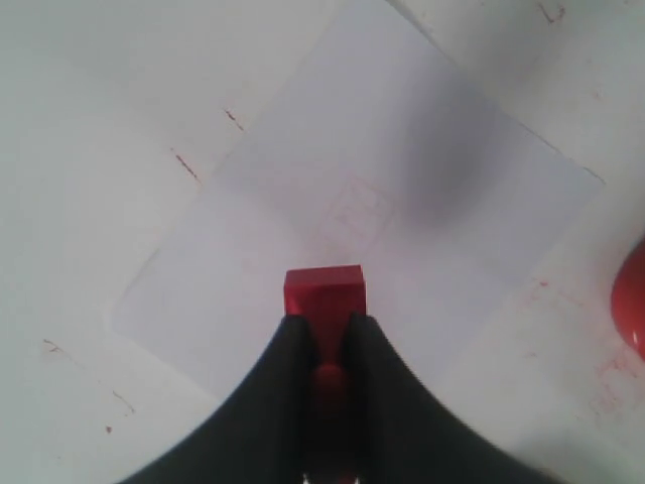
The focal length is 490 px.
- distance from camera to point x=354, y=316: 112 mm
- estimated depth of point x=99, y=467: 184 mm
- sensor-to-stamp at x=325, y=294 distance: 114 mm
